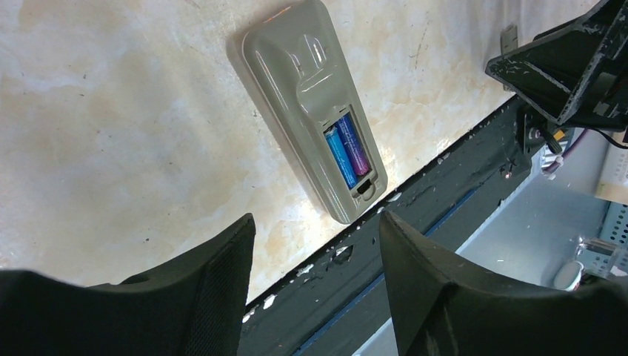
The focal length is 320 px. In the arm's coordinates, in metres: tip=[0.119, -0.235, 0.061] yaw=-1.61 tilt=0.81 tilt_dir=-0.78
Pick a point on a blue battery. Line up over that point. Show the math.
Blue battery: at (332, 137)
Where the gripper would land: (268, 189)
Error right in the image ~ 0.032 m
Error up in the image ~ 0.030 m
Image right, in the arm's axes = (cos(yaw), sin(yaw)) = (cos(-1.61), sin(-1.61)) = (-0.039, -0.999)
Image up, in the arm's axes = (-sin(yaw), cos(yaw)) = (0.999, -0.039)
Move = error right * image right + error up * image up = 0.032 * (-0.039, -0.999) + 0.030 * (0.999, -0.039) = (0.029, -0.033) m
New position = tip + move = (0.119, -0.235) + (0.029, -0.033) = (0.148, -0.268) m
Length of the move = sqrt(0.029**2 + (-0.033)**2) = 0.044 m
Lined up already (within 0.02 m)? 0.044 >= 0.02, so no
